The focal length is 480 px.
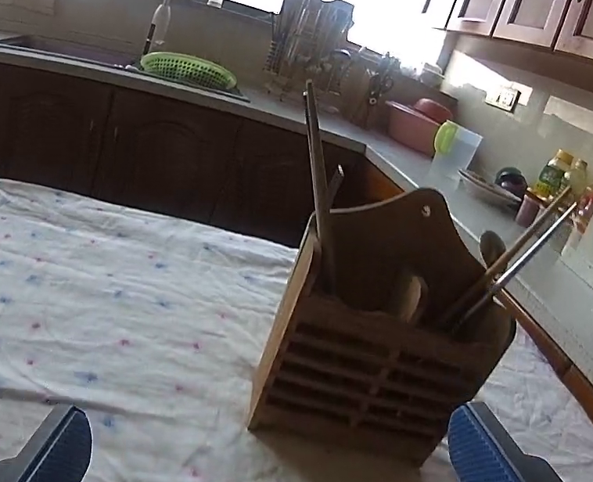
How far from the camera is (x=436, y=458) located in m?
0.347

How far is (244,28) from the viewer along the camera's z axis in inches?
66.15

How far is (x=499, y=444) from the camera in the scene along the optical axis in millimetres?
87

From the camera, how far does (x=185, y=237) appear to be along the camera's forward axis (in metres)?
0.536

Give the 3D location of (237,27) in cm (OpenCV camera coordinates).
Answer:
(-19.9, -76.4, 167.5)

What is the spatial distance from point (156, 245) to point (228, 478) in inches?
11.37

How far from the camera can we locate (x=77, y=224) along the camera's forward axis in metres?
0.481

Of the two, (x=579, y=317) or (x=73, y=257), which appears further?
(x=579, y=317)

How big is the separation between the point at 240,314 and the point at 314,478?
0.596 feet

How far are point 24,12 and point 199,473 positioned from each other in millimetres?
1786

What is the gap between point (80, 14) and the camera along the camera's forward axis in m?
1.533

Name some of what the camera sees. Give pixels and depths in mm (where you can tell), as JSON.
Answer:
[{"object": "sink", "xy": [106, 48]}, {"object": "slatted wooden utensil holder", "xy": [379, 357], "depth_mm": 290}, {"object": "floral tablecloth", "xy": [27, 333], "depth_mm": 319}]

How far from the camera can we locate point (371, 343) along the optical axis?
0.288 meters

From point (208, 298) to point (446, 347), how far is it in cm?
23.2

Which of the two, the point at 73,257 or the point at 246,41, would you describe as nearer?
the point at 73,257

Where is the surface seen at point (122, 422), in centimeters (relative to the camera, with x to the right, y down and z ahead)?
(-10.5, 11.0, 27.9)

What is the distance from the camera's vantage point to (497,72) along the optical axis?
181.0 centimetres

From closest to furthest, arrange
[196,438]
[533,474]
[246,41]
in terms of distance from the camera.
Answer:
[533,474], [196,438], [246,41]
